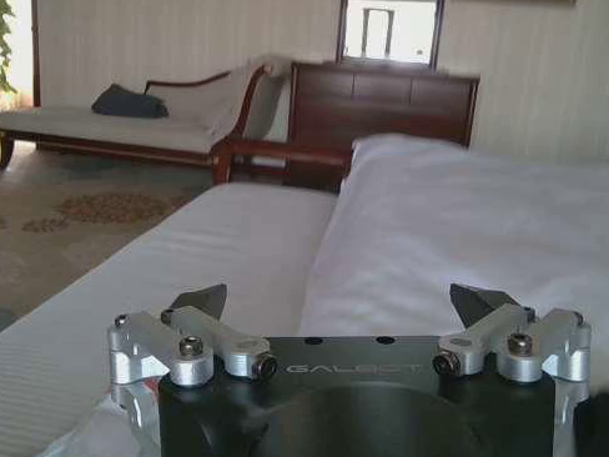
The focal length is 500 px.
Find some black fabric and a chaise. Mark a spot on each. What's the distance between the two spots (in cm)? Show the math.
Black fabric: pixel (117, 100), depth ≈ 340.2 cm
Chaise: pixel (231, 105), depth ≈ 299.0 cm
Difference across the image ≈ 86.2 cm
Depth difference = 340.2 − 299.0 = 41.2 cm
Straight-line distance = √(difference across the image² + depth difference²) = √(86.2² + 41.2²) = 95.5 cm
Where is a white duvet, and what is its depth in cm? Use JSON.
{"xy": [608, 244], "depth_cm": 74.7}
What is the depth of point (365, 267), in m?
0.594
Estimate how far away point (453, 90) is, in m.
3.002
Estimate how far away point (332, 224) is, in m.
1.107
